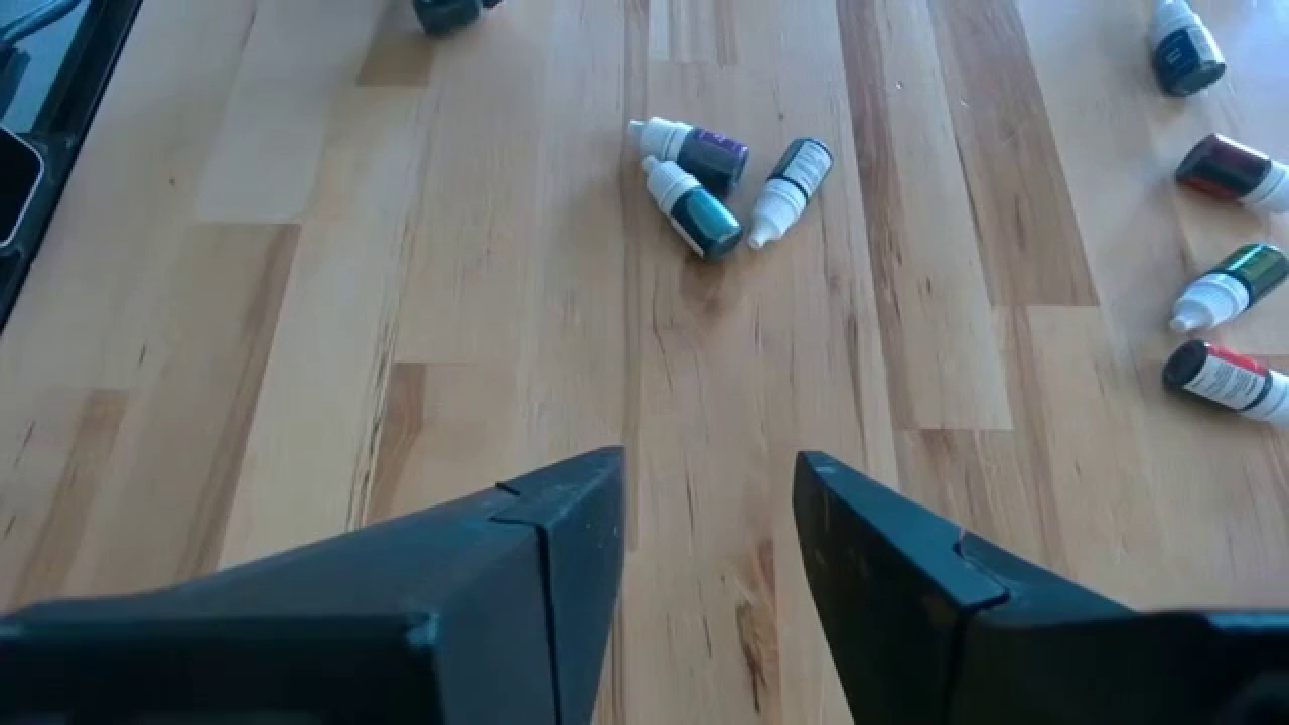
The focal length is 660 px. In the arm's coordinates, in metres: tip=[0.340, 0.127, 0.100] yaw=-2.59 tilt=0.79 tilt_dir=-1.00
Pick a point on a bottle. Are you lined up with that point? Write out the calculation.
Bottle: at (802, 168)
Where the gripper would land if lowered straight down: (698, 563)
Gap right in the image ≈ 0.042 m
Gap up in the image ≈ 0.142 m
Image right, in the arm's axes = (cos(yaw), sin(yaw)) = (cos(-2.59), sin(-2.59)) = (-0.852, -0.524)
Image up, in the arm's axes = (-sin(yaw), cos(yaw)) = (0.524, -0.852)
Move = gap right * image right + gap up * image up = 0.042 * (-0.852, -0.524) + 0.142 * (0.524, -0.852) = (0.039, -0.143) m
New position = tip + move = (0.340, 0.127) + (0.039, -0.143) = (0.379, -0.016) m
Length of the move = sqrt(0.039^2 + (-0.143)^2) = 0.148 m
Lined up (within 0.02 m)? 0.148 >= 0.02, so no
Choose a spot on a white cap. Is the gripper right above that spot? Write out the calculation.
White cap: at (780, 202)
Where the gripper would land if lowered straight down: (698, 563)
Gap right in the image ≈ 0.033 m
Gap up in the image ≈ 0.128 m
Image right, in the arm's axes = (cos(yaw), sin(yaw)) = (cos(-2.59), sin(-2.59)) = (-0.852, -0.524)
Image up, in the arm's axes = (-sin(yaw), cos(yaw)) = (0.524, -0.852)
Move = gap right * image right + gap up * image up = 0.033 * (-0.852, -0.524) + 0.128 * (0.524, -0.852) = (0.039, -0.126) m
New position = tip + move = (0.340, 0.127) + (0.039, -0.126) = (0.379, 0.001) m
Length of the move = sqrt(0.039^2 + (-0.126)^2) = 0.132 m
Lined up (within 0.02 m)? 0.132 >= 0.02, so no
